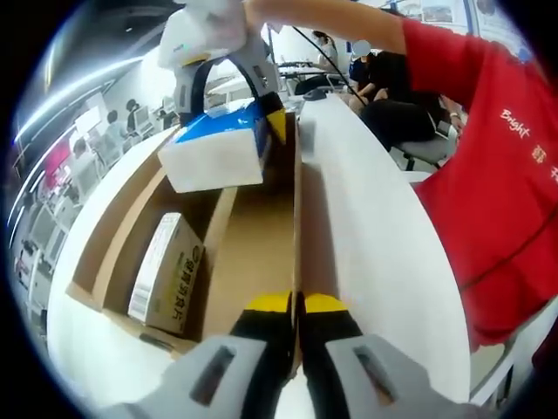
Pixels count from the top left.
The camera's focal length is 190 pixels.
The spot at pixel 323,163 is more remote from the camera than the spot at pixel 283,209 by 6.8 cm.
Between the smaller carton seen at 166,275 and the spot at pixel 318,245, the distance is 16.2 cm.
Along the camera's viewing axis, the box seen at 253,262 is 18.7 cm out.
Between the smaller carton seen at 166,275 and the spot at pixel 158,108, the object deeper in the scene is the spot at pixel 158,108.
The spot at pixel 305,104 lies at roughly 56.2 cm from the camera.
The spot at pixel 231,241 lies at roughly 21.1 cm from the camera.
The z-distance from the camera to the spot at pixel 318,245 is 20.1 cm.
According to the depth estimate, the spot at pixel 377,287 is 15.8 cm from the camera.
